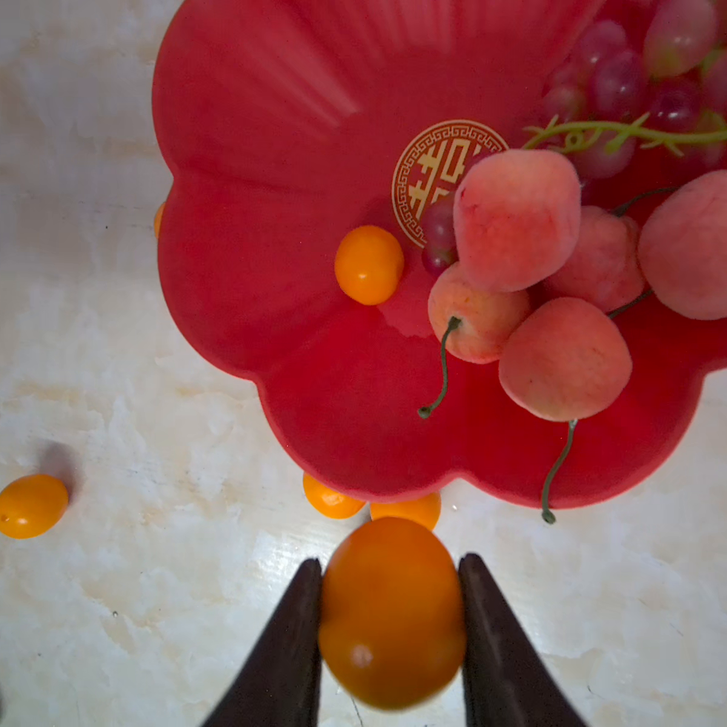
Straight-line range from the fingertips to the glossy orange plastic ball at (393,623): 19 mm.
